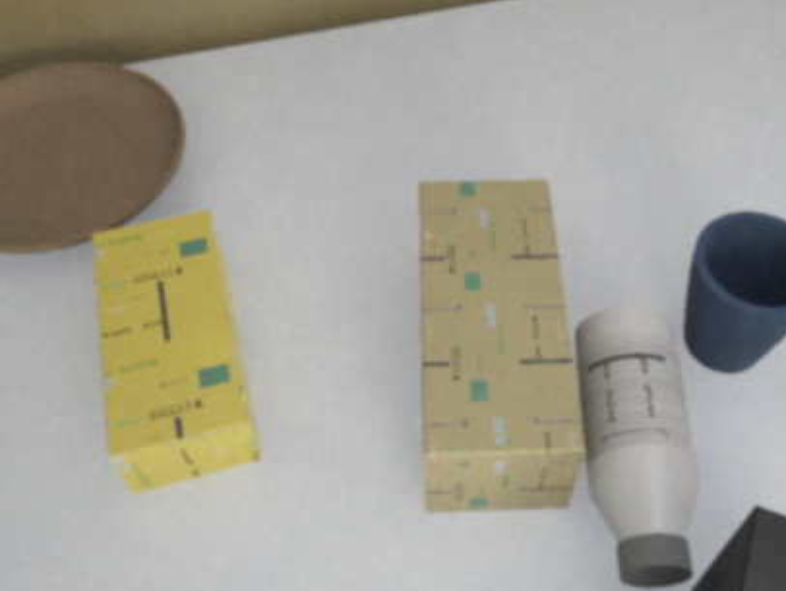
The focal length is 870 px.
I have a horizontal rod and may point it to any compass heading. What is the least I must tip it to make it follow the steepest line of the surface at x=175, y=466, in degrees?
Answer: 90
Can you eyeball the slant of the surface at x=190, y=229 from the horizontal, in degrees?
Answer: 0
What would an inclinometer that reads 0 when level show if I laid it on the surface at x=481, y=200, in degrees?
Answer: 0
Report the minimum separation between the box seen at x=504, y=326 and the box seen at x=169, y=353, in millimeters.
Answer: 77
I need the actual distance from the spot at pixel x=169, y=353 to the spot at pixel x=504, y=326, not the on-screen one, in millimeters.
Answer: 155
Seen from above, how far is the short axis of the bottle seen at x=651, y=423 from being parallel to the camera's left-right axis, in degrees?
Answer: 6
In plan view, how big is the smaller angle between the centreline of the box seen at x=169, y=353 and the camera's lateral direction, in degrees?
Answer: 75
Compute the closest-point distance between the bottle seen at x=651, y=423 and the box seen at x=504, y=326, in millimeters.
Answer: 7
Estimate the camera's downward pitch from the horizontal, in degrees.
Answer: 55
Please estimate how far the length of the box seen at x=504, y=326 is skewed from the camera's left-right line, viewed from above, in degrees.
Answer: 90
